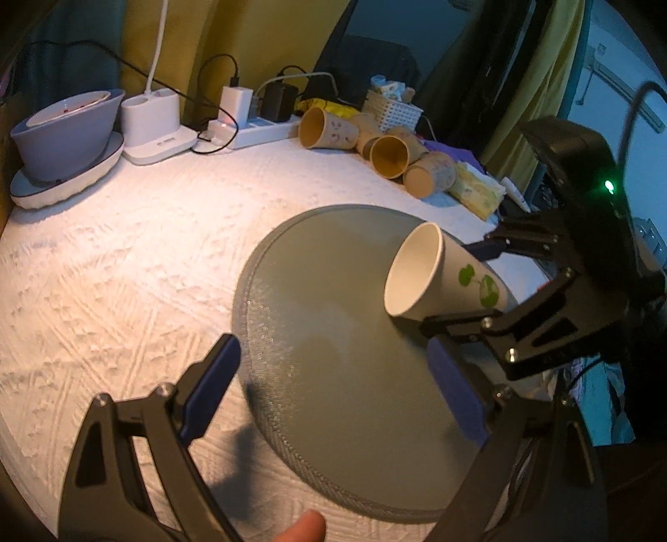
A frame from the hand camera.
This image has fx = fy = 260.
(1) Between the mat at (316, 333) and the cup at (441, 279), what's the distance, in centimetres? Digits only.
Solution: 8
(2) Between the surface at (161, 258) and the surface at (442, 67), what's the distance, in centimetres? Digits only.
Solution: 113
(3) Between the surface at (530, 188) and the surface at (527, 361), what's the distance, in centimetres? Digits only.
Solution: 123
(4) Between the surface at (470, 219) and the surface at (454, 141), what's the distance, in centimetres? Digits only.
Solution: 82
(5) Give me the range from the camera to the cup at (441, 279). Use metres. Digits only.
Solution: 0.14
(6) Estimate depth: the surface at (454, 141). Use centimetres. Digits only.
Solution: 96
